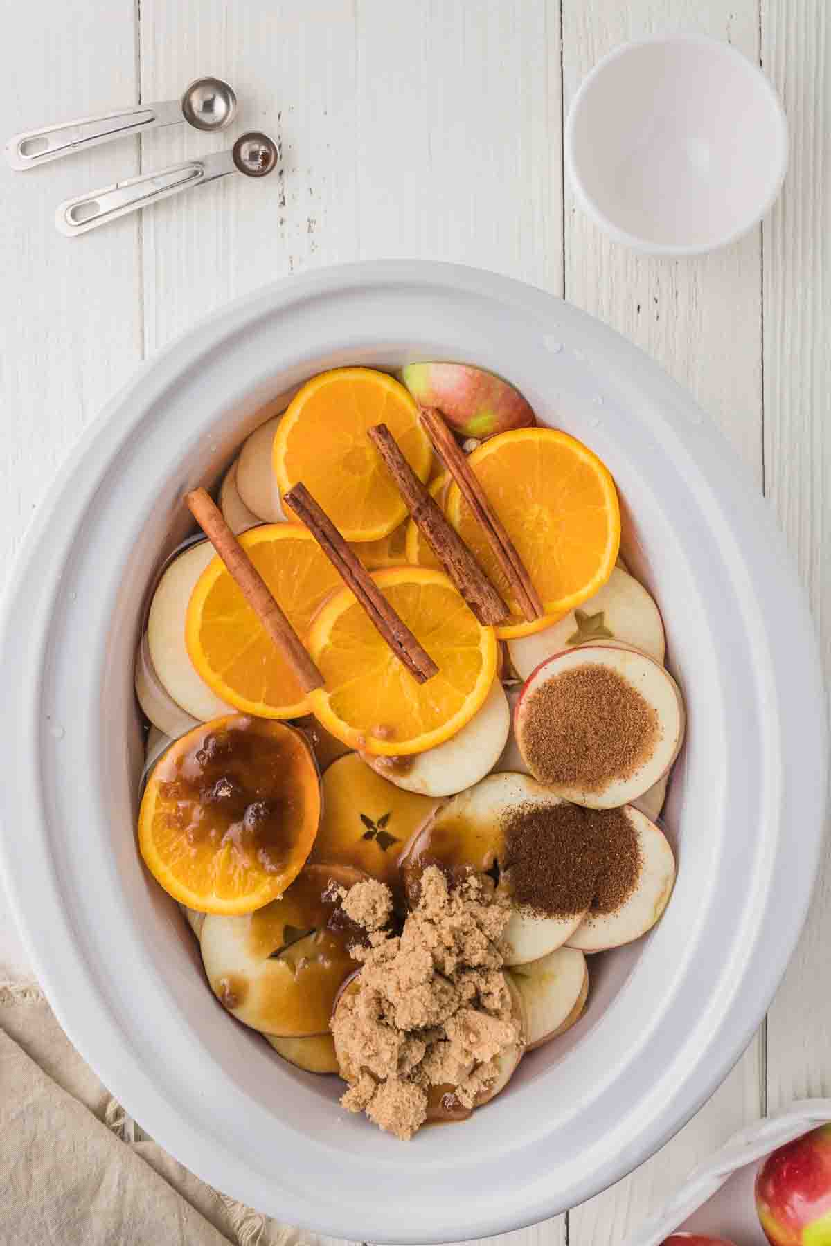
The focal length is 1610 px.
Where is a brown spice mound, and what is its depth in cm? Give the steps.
Pixel: (426, 1003)
Opposite edges: (389, 1130), (466, 878)
Span in the image = √((466 - 389)² + (1130 - 878)²) = 264 px
Physical span ≈ 9.4 cm
Depth = focal length · physical span / span in the image = 1610 · 9.4 / 264 = 57.3 cm
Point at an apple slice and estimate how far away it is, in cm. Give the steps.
Pixel: (486, 850)
Opposite edges: (458, 792), (543, 954)
Span in the image = √((543 - 458)² + (954 - 792)²) = 183 px
Physical span ≈ 6.8 cm
Depth = focal length · physical span / span in the image = 1610 · 6.8 / 183 = 59.8 cm
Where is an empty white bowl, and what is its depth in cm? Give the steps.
Pixel: (676, 145)
Opposite edges: (567, 124), (787, 165)
Span in the image = √((787 - 567)² + (165 - 124)²) = 224 px
Physical span ≈ 9.0 cm
Depth = focal length · physical span / span in the image = 1610 · 9.0 / 224 = 64.7 cm
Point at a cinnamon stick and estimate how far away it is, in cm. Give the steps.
Pixel: (483, 512)
Opposite edges: (424, 408), (541, 617)
Span in the image = √((541 - 424)² + (617 - 408)²) = 240 px
Physical span ≈ 8.8 cm
Depth = focal length · physical span / span in the image = 1610 · 8.8 / 240 = 59.0 cm
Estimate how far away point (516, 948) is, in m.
0.593
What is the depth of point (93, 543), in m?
0.556
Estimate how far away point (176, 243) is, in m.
0.646
